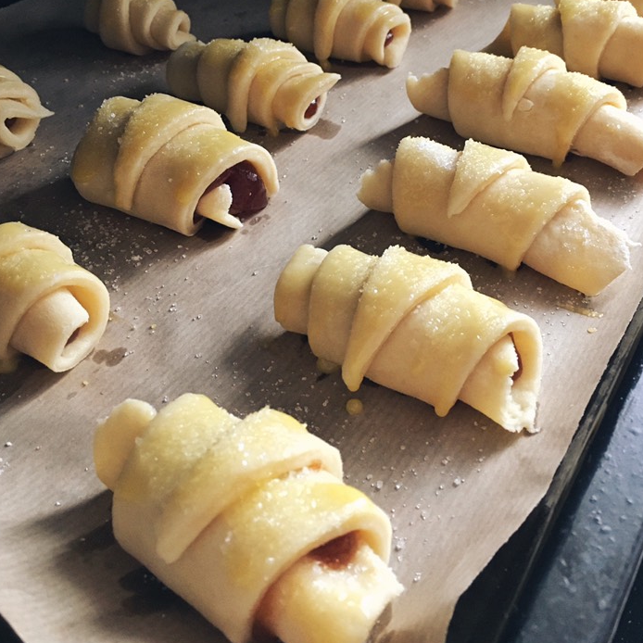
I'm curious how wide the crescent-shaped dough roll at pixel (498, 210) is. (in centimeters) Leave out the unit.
3.4
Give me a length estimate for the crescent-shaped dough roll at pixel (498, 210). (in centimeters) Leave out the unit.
8.5
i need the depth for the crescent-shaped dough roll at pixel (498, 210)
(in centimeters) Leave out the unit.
42.7
